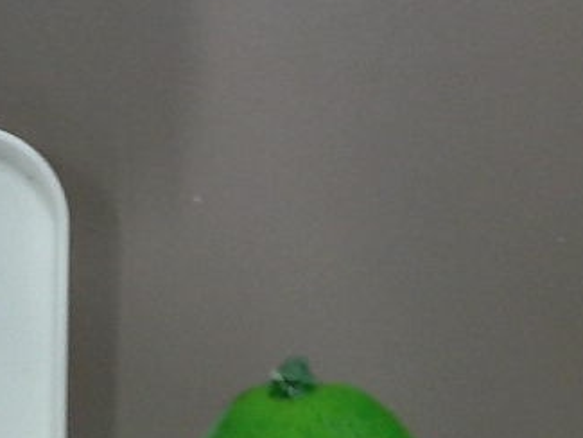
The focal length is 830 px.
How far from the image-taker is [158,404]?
0.314 m

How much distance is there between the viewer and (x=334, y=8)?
0.307 m

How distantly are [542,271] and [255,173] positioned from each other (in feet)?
0.386

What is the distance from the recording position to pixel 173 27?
30.1 cm

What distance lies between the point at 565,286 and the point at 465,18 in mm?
110

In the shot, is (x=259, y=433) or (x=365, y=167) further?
(x=365, y=167)

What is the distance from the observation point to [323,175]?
1.028 feet

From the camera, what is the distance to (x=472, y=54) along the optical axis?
315mm

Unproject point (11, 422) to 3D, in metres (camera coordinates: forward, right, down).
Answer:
(0.306, -0.105, 0.076)

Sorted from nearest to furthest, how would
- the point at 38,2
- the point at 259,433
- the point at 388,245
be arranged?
1. the point at 259,433
2. the point at 38,2
3. the point at 388,245

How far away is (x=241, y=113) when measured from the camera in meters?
0.307

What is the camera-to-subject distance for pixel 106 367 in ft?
1.017

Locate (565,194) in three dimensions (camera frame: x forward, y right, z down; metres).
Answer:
(0.326, 0.105, -0.009)

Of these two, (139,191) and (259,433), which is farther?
(139,191)

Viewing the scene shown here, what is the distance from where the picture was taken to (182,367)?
1.029ft

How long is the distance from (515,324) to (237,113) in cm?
13.5

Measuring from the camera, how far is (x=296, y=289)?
0.316m

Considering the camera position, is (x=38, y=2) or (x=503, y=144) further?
(x=503, y=144)

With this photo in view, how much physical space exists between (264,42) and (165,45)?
0.120 feet

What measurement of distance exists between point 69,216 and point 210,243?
5.4 cm

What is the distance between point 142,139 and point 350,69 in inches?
3.22

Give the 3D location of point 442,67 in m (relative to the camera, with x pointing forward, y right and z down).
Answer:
(0.314, 0.056, -0.057)

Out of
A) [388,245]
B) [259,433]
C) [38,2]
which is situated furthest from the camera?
[388,245]
